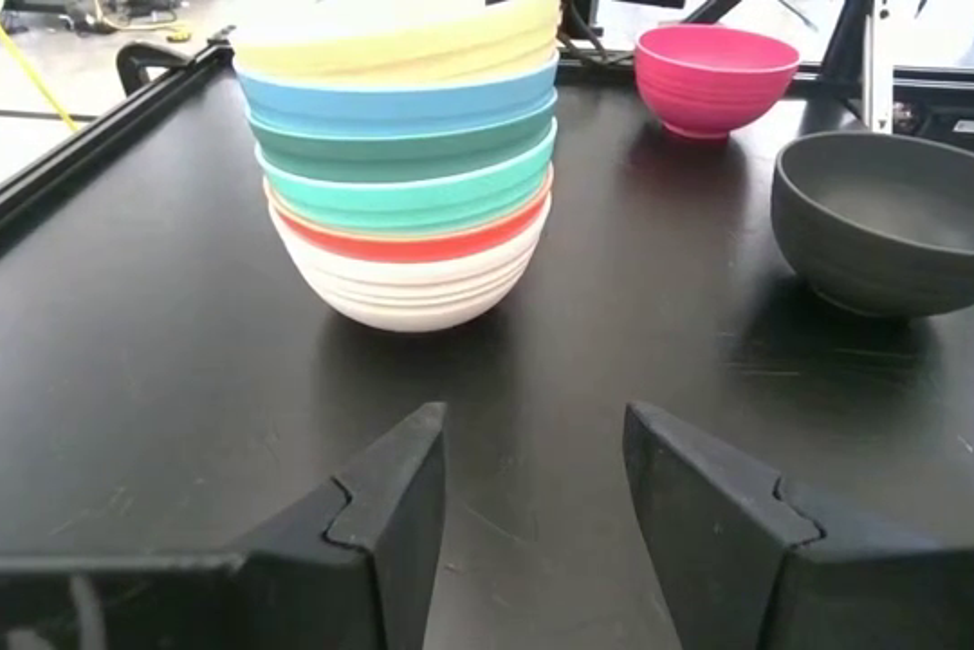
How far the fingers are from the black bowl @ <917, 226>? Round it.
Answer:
40 cm
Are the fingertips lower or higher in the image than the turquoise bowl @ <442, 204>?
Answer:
lower
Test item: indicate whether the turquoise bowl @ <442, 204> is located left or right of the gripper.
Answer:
left
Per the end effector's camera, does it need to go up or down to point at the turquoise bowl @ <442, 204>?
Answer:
up
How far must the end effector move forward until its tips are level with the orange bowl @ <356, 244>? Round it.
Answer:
16 cm
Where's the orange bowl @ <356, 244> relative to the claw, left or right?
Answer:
left
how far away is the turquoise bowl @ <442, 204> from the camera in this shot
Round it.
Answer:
25 cm
